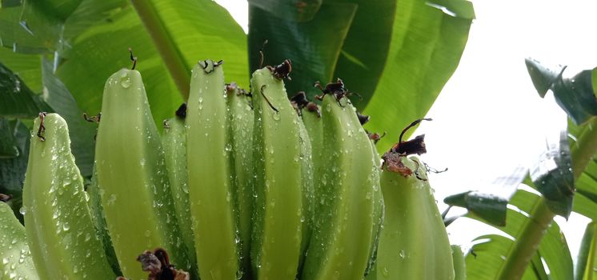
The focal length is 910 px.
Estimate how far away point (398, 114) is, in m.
0.940
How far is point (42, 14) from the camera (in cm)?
83.0
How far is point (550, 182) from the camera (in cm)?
78.8
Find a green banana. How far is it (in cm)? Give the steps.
Location: (242, 163)
Endpoints: (233, 83), (247, 275)
Size in pixels = sqrt((247 - 233)^2 + (275 - 83)^2) = 193 px
Physical size ≈ 13.5 cm
Distance = focal length * physical size / size in pixels = 910 * 13.5 / 193 = 63.7 cm
